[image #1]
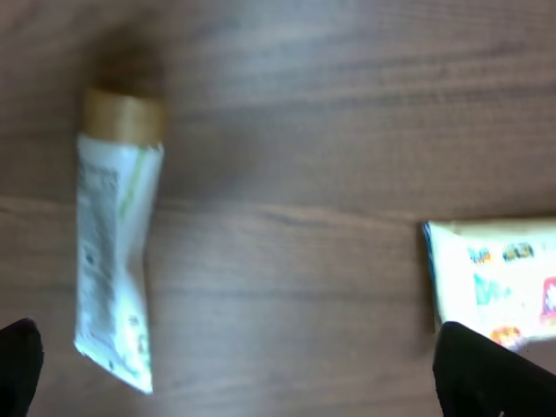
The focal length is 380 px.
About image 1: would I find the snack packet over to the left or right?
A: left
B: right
B
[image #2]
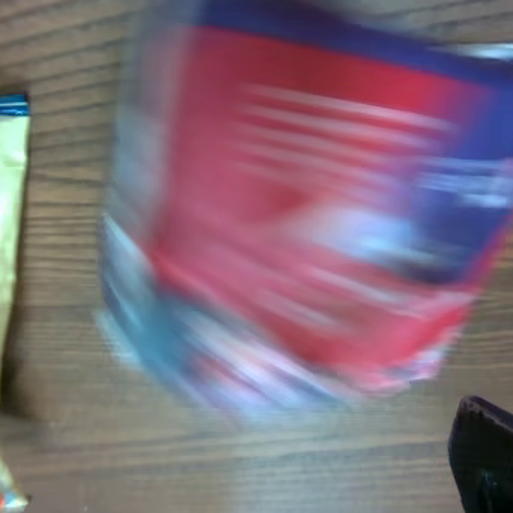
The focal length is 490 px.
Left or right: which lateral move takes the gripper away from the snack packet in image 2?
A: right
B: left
B
